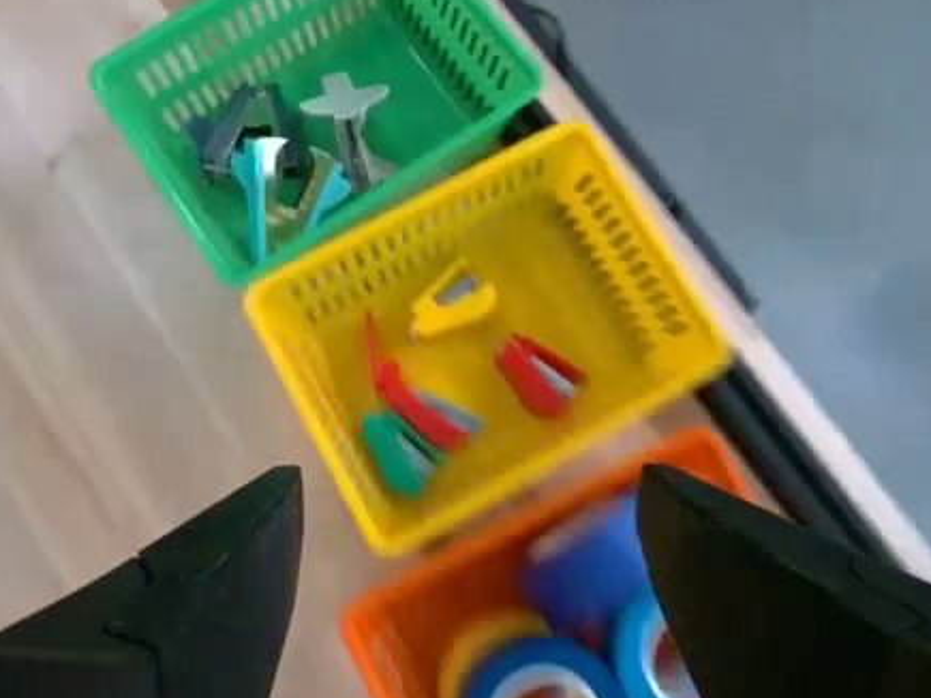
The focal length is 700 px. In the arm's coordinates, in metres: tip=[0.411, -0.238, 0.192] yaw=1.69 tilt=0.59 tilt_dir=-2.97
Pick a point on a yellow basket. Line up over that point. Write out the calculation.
Yellow basket: at (491, 328)
Where the gripper would land: (459, 518)
Error right in the picture ≈ 0.016 m
Error up in the picture ≈ 0.086 m
Picture right, in the arm's axes = (cos(yaw), sin(yaw)) = (cos(1.69), sin(1.69)) = (-0.119, 0.993)
Picture up, in the arm's axes = (-sin(yaw), cos(yaw)) = (-0.993, -0.119)
Move = error right × picture right + error up × picture up = 0.016 × (-0.119, 0.993) + 0.086 × (-0.993, -0.119) = (-0.087, 0.006) m
Target = tip + move = (0.411, -0.238) + (-0.087, 0.006) = (0.324, -0.232) m
Distance to move = √((-0.087)² + 0.006²) = 0.087 m
Lined up to begin with (within 0.02 m)? 0.087 ≥ 0.02, so no
